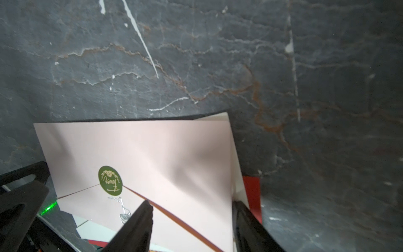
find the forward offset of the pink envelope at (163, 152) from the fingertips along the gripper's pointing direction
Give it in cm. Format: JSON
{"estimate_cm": 2.4}

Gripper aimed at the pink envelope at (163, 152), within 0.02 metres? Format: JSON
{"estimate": false}

